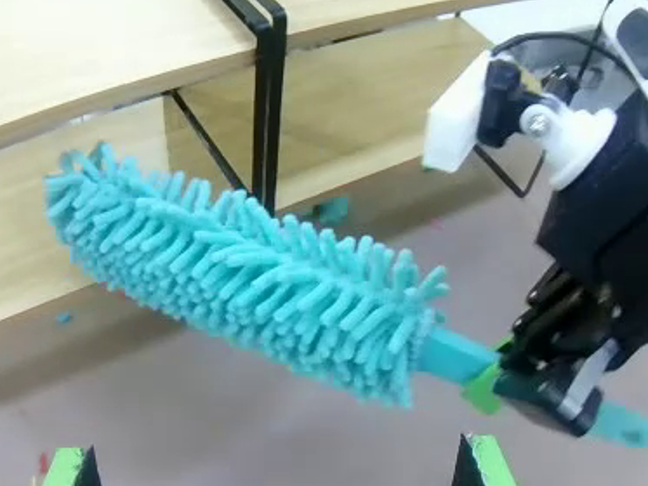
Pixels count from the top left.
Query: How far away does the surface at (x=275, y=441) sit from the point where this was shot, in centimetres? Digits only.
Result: 58.9
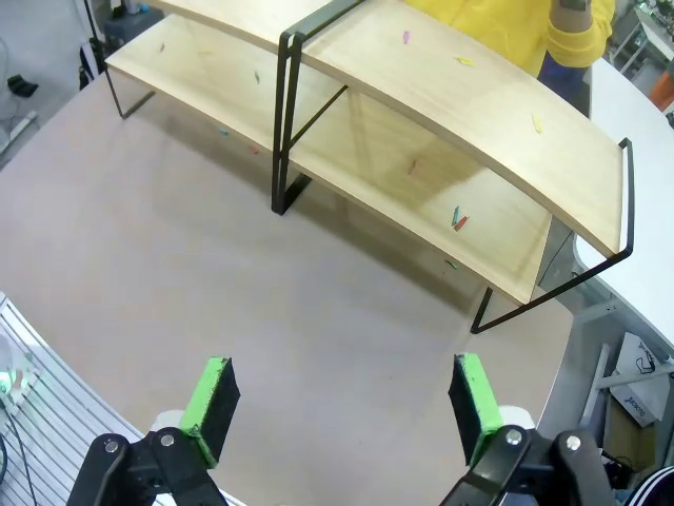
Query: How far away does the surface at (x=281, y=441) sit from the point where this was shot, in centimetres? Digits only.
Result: 52.0
